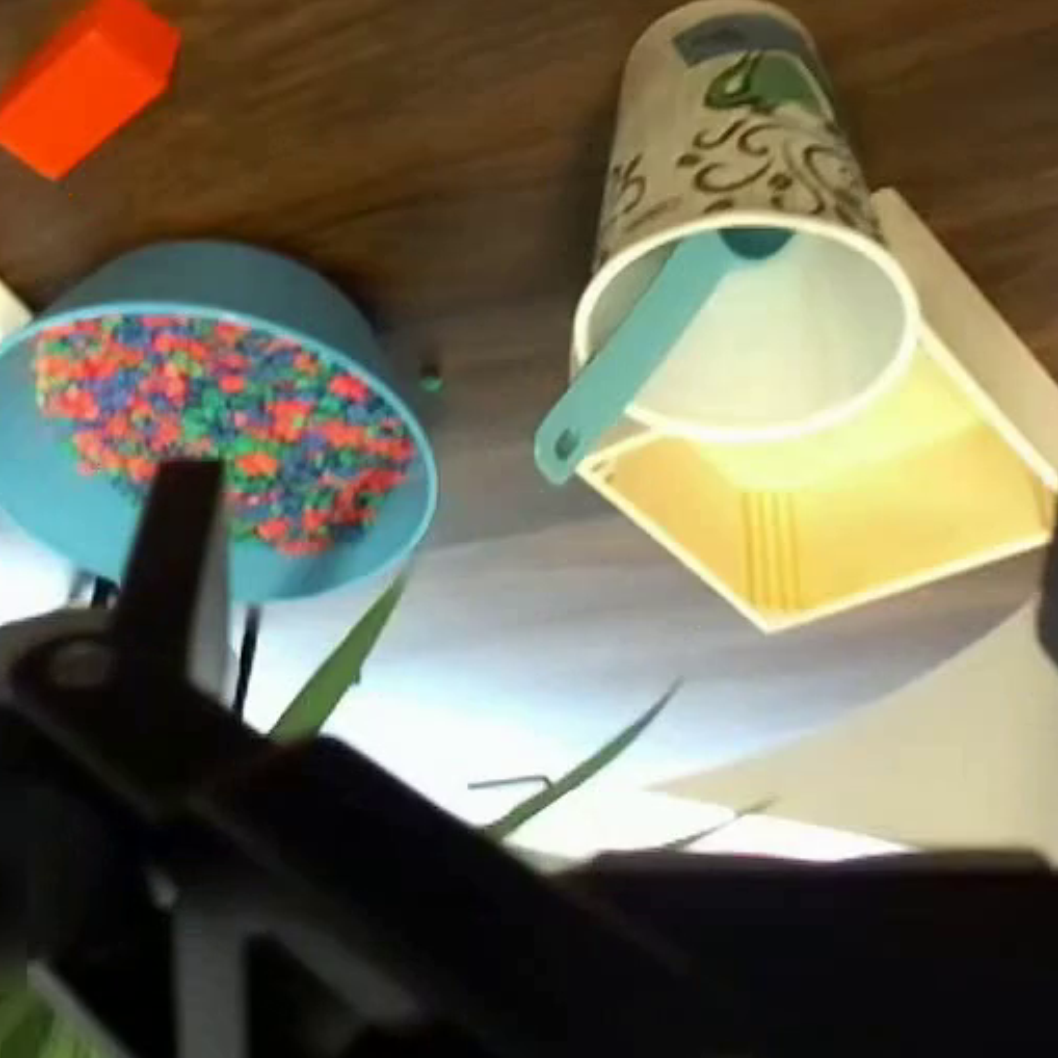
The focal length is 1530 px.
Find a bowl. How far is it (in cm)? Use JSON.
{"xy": [200, 277], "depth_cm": 51.7}
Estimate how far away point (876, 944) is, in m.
0.089
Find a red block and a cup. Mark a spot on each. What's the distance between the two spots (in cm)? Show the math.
Red block: at (90, 80), depth ≈ 47.1 cm
Cup: at (792, 350), depth ≈ 43.9 cm
Gap in the image plane ≈ 22.4 cm
Depth gap = 47.1 - 43.9 = 3.2 cm
Straight-line distance = sqrt(gap in the image plane^2 + depth gap^2) = sqrt(22.4^2 + 3.2^2) = 22.6 cm
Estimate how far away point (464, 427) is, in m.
0.623
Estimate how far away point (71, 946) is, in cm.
11.5
